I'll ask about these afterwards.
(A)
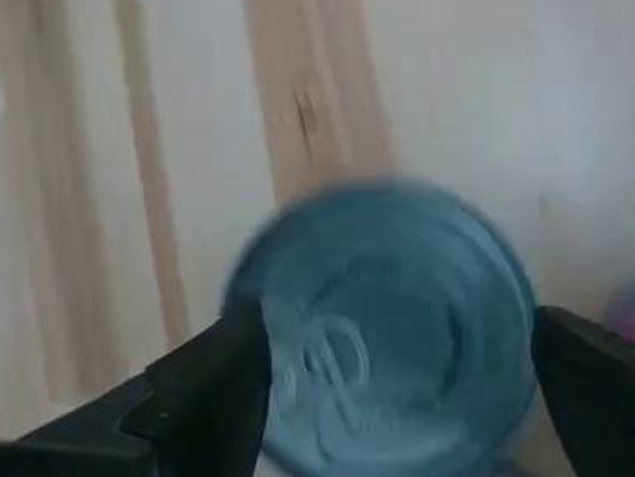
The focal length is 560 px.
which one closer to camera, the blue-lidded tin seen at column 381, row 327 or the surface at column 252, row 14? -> the blue-lidded tin seen at column 381, row 327
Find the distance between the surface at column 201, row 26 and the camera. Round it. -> 7 inches
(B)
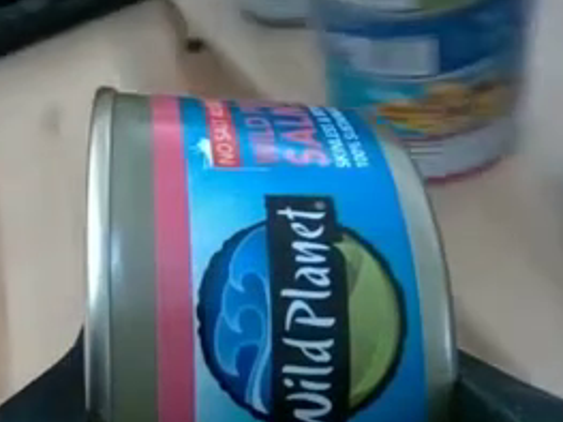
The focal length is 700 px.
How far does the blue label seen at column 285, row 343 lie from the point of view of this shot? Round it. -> 3 inches
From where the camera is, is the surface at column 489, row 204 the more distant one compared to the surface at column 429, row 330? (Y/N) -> Y
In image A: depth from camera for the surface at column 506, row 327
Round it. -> 5 inches
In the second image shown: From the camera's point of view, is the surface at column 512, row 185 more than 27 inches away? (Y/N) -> N
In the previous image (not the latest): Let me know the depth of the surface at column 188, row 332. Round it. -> 7 inches
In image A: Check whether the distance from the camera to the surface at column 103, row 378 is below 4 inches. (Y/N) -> N
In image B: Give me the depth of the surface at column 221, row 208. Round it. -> 3 inches
